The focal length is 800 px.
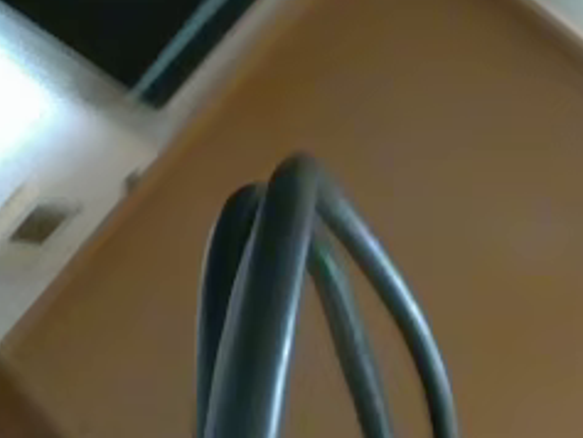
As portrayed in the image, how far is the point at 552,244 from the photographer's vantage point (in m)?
0.921

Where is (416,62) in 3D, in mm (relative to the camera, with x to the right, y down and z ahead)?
(150, -188, 985)

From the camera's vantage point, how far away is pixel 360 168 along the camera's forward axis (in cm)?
98.9

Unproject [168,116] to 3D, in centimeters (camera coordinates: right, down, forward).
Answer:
(-16.3, -13.4, 105.1)

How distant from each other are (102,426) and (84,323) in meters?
0.140

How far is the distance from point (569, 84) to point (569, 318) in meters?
0.265

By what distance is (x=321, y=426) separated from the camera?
958mm

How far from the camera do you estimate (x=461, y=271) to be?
943 millimetres

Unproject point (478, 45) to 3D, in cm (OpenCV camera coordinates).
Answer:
(21.9, -20.4, 96.7)

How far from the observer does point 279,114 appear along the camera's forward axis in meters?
1.024

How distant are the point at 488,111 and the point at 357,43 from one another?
0.597 ft

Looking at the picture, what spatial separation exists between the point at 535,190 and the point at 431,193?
0.380 ft

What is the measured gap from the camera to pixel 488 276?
935 millimetres

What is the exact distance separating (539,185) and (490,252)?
0.305ft

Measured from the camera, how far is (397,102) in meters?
0.986

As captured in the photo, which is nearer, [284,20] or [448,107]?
[448,107]

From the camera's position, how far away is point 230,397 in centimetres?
7.7

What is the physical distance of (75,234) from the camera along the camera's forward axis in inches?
39.62

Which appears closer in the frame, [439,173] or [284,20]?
[439,173]

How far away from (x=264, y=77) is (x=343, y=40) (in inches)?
4.31
